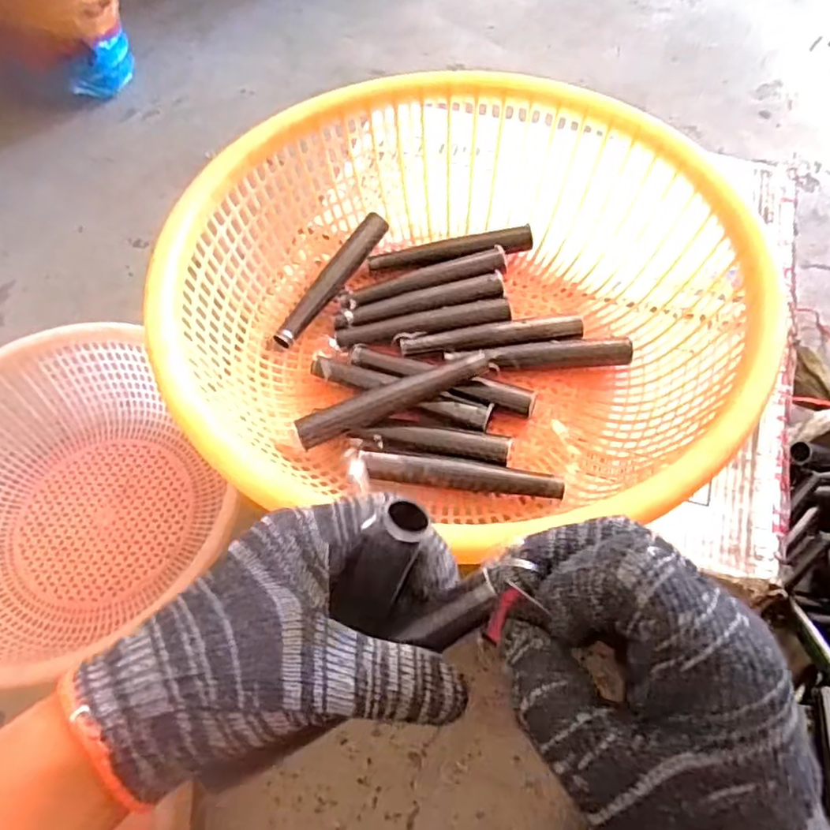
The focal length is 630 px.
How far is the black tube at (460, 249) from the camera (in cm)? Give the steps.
Edge pixels: (367, 263), (533, 237)
Real size ≈ 15.0 cm
Size in the image = sqrt((533 - 367)^2 + (263 - 237)^2) = 168 px
Distance from the camera = focal length * real size / size in the image = 630 * 15.0 / 168 = 56.2 cm
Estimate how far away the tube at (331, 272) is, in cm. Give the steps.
Edge pixels: (383, 217), (277, 345)
Real size ≈ 14.3 cm
Size in the image = sqrt((383 - 277)^2 + (345 - 217)^2) = 166 px
Distance from the camera = focal length * real size / size in the image = 630 * 14.3 / 166 = 54.3 cm
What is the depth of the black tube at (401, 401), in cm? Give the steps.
Edge pixels: (296, 436), (488, 361)
Real size ≈ 15.3 cm
Size in the image = sqrt((488 - 296)^2 + (436 - 361)^2) = 206 px
Distance from the camera = focal length * real size / size in the image = 630 * 15.3 / 206 = 46.8 cm
